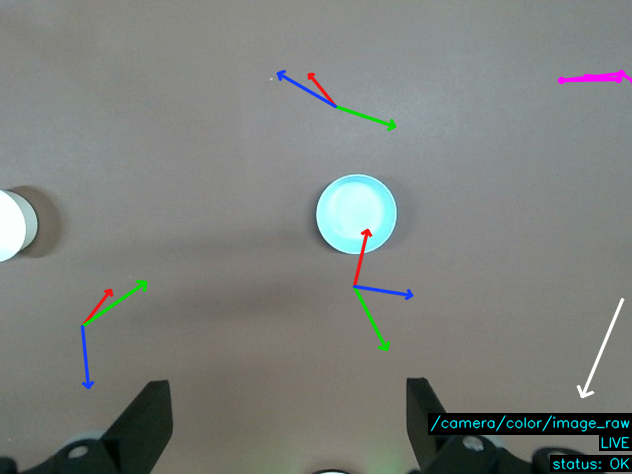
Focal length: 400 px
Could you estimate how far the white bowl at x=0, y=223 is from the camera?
60 cm

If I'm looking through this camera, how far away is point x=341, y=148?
62 cm

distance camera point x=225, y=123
62 cm

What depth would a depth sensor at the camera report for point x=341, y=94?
61 cm

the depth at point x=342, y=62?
60 cm

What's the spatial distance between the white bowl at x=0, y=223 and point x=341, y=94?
55 cm

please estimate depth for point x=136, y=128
62 cm

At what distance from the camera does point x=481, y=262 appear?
65 cm

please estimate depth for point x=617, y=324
66 cm

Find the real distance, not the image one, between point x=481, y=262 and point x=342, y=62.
38 cm

